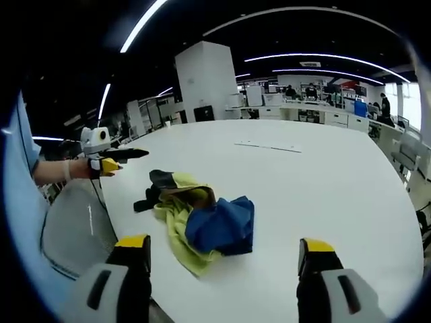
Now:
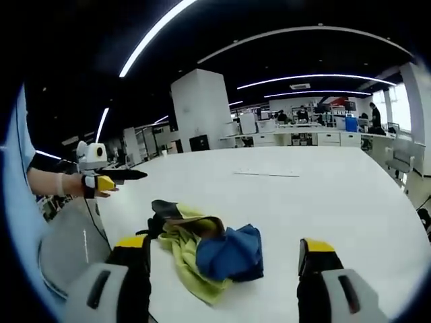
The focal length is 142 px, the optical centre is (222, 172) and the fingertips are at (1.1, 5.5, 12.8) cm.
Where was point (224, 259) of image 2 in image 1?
[212, 230]
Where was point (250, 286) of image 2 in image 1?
[238, 260]
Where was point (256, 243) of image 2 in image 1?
[247, 216]
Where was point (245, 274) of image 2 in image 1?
[232, 246]
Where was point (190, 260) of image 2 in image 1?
[181, 230]
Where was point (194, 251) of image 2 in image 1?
[185, 221]
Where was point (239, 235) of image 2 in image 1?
[230, 207]
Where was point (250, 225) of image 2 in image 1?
[244, 197]
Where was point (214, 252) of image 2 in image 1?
[202, 223]
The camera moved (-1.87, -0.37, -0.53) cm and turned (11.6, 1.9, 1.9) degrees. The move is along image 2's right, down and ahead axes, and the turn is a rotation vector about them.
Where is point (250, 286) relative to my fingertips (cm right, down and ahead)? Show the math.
In image 1: (238, 260)
Lens distortion: too large to triangulate
Depth ≈ 15.4 cm
Right of the camera ≈ 4.1 cm
Down from the camera ≈ 16.6 cm
Offset = (right, down, depth) − fingertips = (4.1, 16.6, 15.4) − (1.1, 5.5, 12.8) = (3.0, 11.1, 2.6) cm
Between the fingers? no
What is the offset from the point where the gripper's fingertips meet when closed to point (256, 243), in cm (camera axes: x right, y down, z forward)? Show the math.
In image 1: (247, 216)
Lens distortion: too large to triangulate
Depth ≈ 20.0 cm
Right of the camera ≈ 5.3 cm
Down from the camera ≈ 11.4 cm
Offset = (right, down, depth) − fingertips = (5.3, 11.4, 20.0) − (1.1, 5.5, 12.8) = (4.2, 5.9, 7.2) cm
Between the fingers? no
